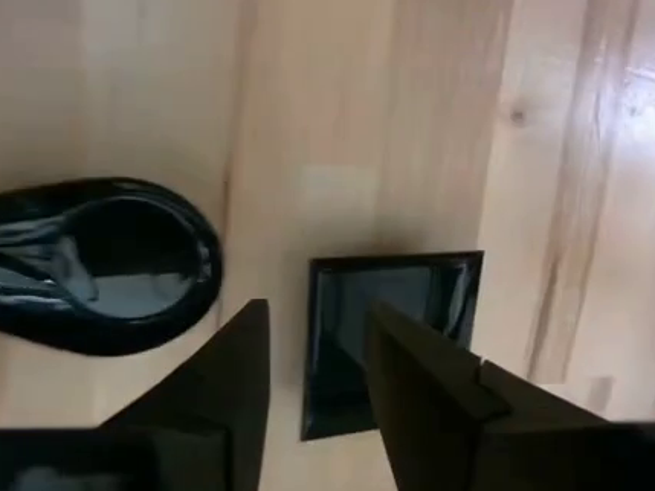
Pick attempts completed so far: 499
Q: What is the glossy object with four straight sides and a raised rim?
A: A square dish
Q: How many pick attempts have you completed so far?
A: 499 pick attempts
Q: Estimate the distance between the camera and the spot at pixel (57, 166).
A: 12.9 centimeters
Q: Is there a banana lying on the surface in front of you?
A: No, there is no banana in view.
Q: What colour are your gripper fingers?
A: Black
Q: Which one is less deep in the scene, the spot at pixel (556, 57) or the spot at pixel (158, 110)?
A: the spot at pixel (158, 110)
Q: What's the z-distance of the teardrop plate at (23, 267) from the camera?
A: 11.6 centimeters
